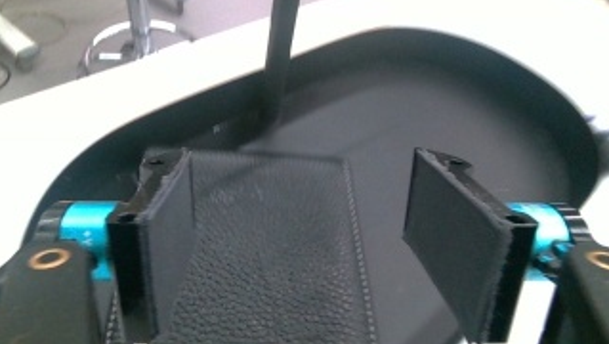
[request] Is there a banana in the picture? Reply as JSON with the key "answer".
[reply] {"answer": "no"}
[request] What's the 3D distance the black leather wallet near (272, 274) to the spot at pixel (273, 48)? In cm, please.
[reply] 10.9 centimeters
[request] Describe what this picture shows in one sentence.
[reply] A gripper with two dark jaws and bright blue parts is positioned over a black, stitched, leather-like item in a dark rounded tray on a white surface.
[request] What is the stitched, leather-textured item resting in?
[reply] It is resting in a dark tray with a rounded end.
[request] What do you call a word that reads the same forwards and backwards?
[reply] A palindrome
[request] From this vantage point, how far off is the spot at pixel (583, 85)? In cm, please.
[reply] 32.9 centimeters from the camera.
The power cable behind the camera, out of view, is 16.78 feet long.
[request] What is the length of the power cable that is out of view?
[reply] 16.78 feet
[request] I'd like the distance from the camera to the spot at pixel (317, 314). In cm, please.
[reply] 15.5 centimeters from the camera.
